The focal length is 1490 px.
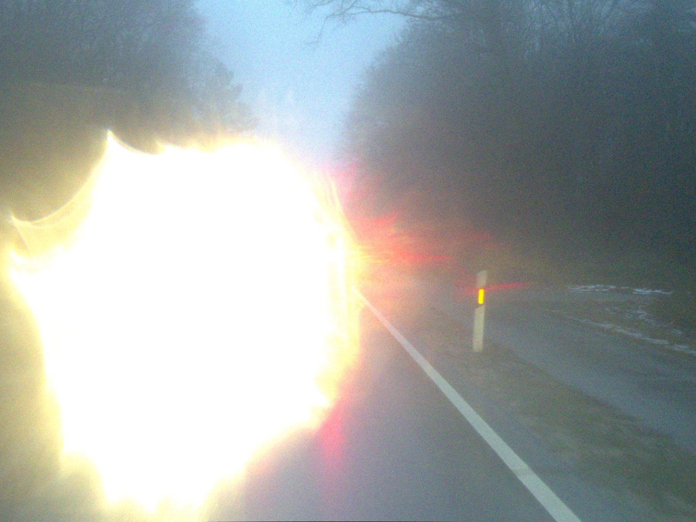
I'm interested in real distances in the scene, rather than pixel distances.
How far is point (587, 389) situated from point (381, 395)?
8909 mm

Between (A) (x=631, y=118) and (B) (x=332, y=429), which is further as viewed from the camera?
(A) (x=631, y=118)

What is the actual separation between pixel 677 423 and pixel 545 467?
3719mm

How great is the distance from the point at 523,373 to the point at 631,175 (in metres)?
37.7

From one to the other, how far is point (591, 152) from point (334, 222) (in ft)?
105

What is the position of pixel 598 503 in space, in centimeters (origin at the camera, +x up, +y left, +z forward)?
(-137, -142, 848)

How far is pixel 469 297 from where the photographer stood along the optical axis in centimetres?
1919

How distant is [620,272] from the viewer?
4646 cm

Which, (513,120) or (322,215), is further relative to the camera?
(513,120)

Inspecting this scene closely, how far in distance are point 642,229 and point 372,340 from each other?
32573 millimetres

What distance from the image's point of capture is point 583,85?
53.6m

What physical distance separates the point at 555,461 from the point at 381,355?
44.2 feet

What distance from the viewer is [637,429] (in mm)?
12046

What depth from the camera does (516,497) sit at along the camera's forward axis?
8.84 meters

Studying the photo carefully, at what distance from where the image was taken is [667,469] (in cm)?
966

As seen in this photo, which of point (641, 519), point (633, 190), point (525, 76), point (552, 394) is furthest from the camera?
point (525, 76)

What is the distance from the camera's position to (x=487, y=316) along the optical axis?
19256 millimetres

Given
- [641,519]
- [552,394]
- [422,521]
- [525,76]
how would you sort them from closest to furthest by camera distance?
[422,521] < [641,519] < [552,394] < [525,76]

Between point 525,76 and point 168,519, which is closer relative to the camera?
point 168,519

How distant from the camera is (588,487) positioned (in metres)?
9.31

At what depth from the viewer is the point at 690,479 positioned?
9359mm

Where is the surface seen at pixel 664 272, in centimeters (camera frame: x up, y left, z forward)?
(-34, -971, 4583)

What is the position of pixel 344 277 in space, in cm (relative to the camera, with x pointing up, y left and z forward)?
(-26, 5, 2300)
